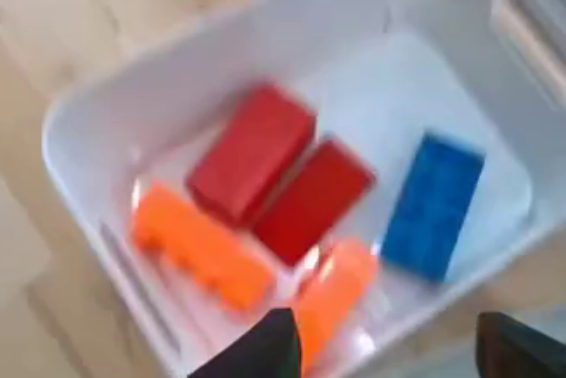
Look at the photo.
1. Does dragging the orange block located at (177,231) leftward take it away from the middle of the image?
Yes.
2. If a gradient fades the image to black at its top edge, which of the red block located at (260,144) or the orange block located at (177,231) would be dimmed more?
The red block.
